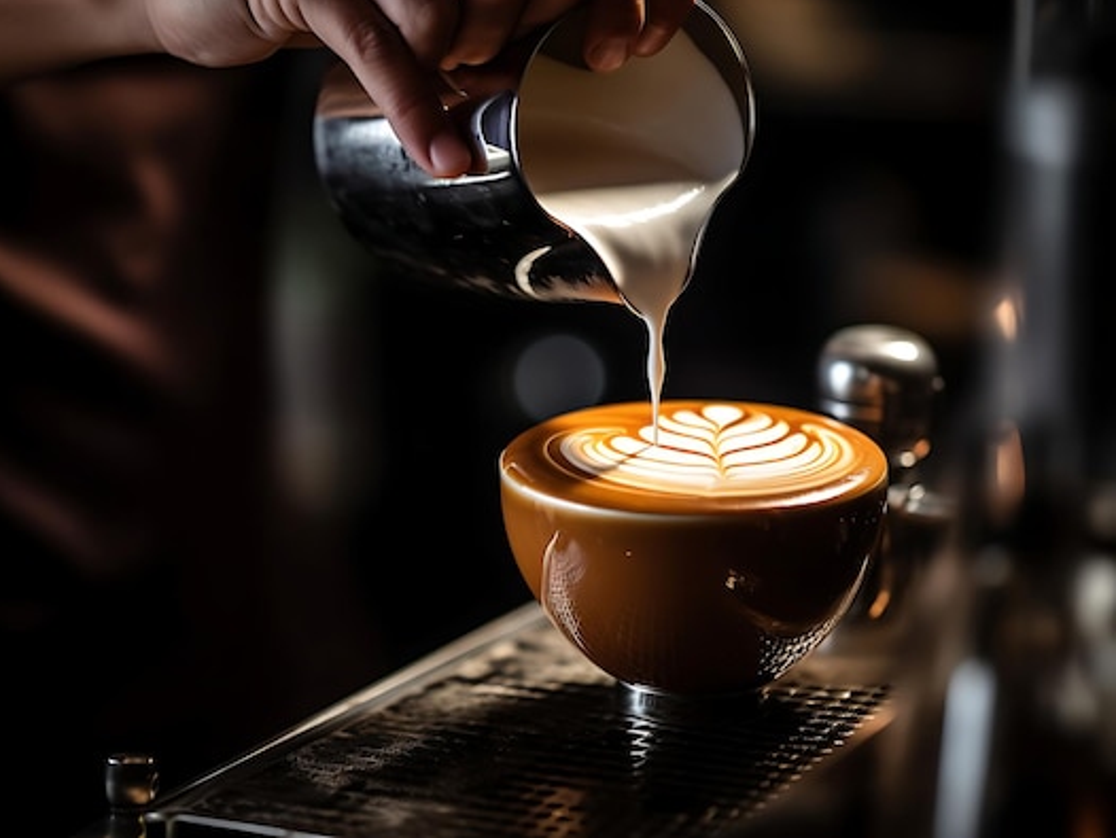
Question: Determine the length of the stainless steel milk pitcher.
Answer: 11.9 cm

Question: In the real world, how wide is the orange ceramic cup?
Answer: 9.7 cm

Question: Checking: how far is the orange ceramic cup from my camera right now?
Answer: 71.7 cm

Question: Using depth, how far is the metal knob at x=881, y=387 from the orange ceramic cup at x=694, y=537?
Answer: 13.3 cm

